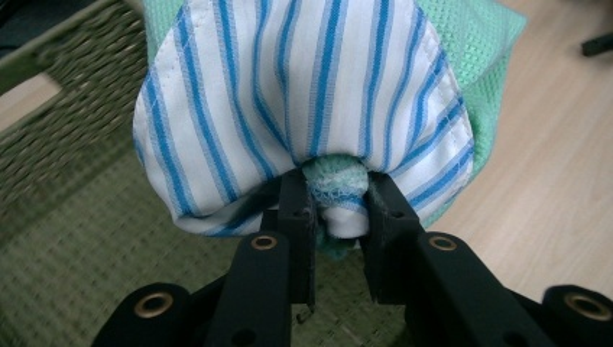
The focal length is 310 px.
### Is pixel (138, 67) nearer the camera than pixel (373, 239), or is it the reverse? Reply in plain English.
Comparing pixel (138, 67) and pixel (373, 239), the smaller distance from the camera belongs to pixel (373, 239).

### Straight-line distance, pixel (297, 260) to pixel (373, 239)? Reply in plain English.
Straight-line distance, pixel (297, 260) to pixel (373, 239): 22 mm.

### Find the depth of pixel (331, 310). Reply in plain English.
Pixel (331, 310) is at a depth of 263 mm.

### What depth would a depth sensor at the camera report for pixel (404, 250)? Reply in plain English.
Pixel (404, 250) appears at a camera distance of 78 mm.

